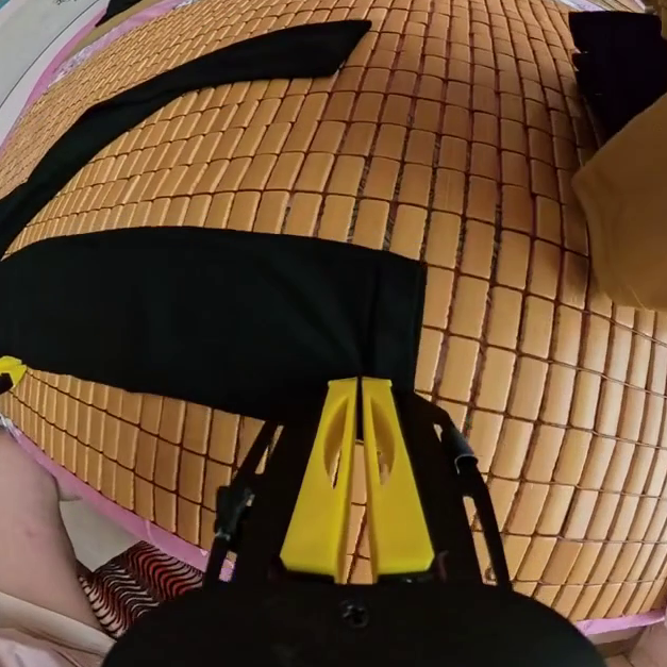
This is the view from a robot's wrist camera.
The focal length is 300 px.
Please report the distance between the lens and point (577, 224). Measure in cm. 17.2 cm
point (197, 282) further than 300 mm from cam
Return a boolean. false
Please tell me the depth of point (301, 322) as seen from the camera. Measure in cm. 18.9 cm
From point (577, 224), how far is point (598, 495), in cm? 20.5 cm
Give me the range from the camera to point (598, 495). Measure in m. 0.141 m
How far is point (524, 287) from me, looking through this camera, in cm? 17.4 cm
